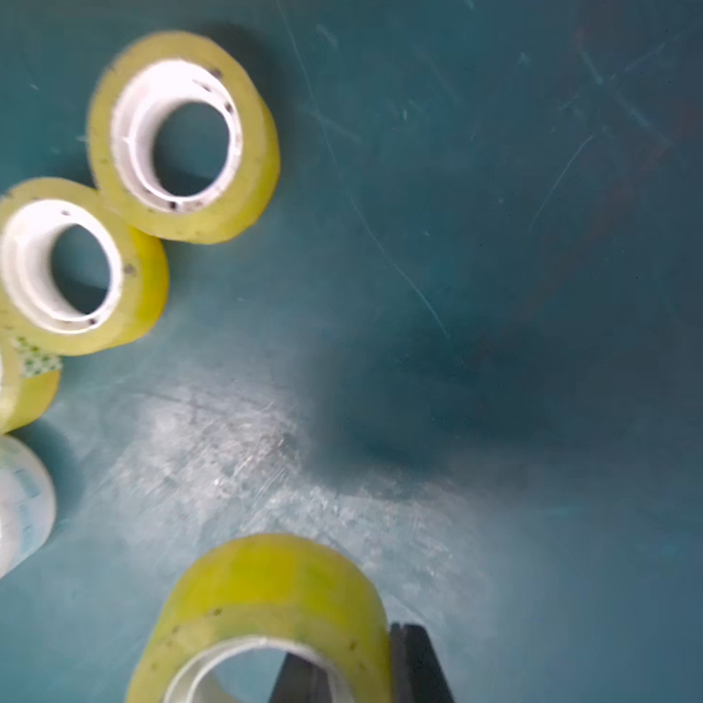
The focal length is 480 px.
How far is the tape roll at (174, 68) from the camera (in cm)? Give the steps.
Physical span ≈ 5.1 cm
Edges: (89, 151), (274, 126)
Span in pixels = √((274 - 89)² + (151 - 126)²) = 187 px
Depth = focal length × physical span / span in pixels = 480 × 5.1 / 187 = 13.1 cm
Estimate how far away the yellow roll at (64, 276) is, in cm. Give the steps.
Physical span ≈ 4.3 cm
Edges: (21, 332), (114, 213)
Span in pixels = √((114 - 21)² + (332 - 213)²) = 151 px
Depth = focal length × physical span / span in pixels = 480 × 4.3 / 151 = 13.7 cm
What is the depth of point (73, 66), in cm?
14.4
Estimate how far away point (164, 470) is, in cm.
16.2
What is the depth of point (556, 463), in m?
0.15
